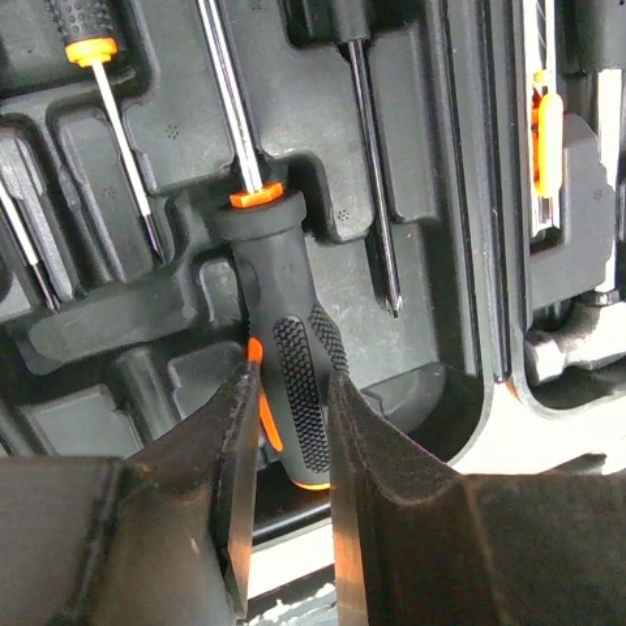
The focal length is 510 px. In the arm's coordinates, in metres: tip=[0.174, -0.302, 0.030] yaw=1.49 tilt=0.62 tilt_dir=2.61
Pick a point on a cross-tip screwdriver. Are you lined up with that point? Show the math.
Cross-tip screwdriver: pixel (84, 20)
Going straight down, the gripper lands at: (287, 371)
Error right in the picture ≈ -0.048 m
Error up in the picture ≈ 0.090 m
Picture right, in the arm's axes = (cos(yaw), sin(yaw)) = (cos(1.49), sin(1.49)) = (0.081, 0.997)
Picture up, in the arm's axes = (-sin(yaw), cos(yaw)) = (-0.997, 0.081)
Move = error right × picture right + error up × picture up = -0.048 × (0.081, 0.997) + 0.090 × (-0.997, 0.081) = (-0.094, -0.041) m
New position = tip + move = (0.174, -0.302) + (-0.094, -0.041) = (0.080, -0.343) m
Distance to move = √((-0.094)² + (-0.041)²) = 0.103 m
Lined up (within 0.02 m)? 0.103 ≥ 0.02, so no
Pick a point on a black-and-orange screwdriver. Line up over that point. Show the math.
Black-and-orange screwdriver: pixel (295, 339)
Going straight down, the gripper lands at: (287, 371)
Error right in the picture ≈ 0.000 m
Error up in the picture ≈ 0.014 m
Picture right, in the arm's axes = (cos(yaw), sin(yaw)) = (cos(1.49), sin(1.49)) = (0.081, 0.997)
Picture up, in the arm's axes = (-sin(yaw), cos(yaw)) = (-0.997, 0.081)
Move = error right × picture right + error up × picture up = 0.000 × (0.081, 0.997) + 0.014 × (-0.997, 0.081) = (-0.014, 0.001) m
New position = tip + move = (0.174, -0.302) + (-0.014, 0.001) = (0.160, -0.301) m
Distance to move = √((-0.014)² + 0.001²) = 0.014 m
Lined up before the move (within 0.02 m)? 0.014 < 0.02, so yes
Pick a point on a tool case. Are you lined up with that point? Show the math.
Tool case: pixel (95, 377)
Going straight down, the gripper lands at: (287, 371)
Error right in the picture ≈ -0.055 m
Error up in the picture ≈ 0.002 m
Picture right, in the arm's axes = (cos(yaw), sin(yaw)) = (cos(1.49), sin(1.49)) = (0.081, 0.997)
Picture up, in the arm's axes = (-sin(yaw), cos(yaw)) = (-0.997, 0.081)
Move = error right × picture right + error up × picture up = -0.055 × (0.081, 0.997) + 0.002 × (-0.997, 0.081) = (-0.006, -0.055) m
New position = tip + move = (0.174, -0.302) + (-0.006, -0.055) = (0.168, -0.357) m
Distance to move = √((-0.006)² + (-0.055)²) = 0.055 m
Lined up (within 0.02 m)? 0.055 ≥ 0.02, so no
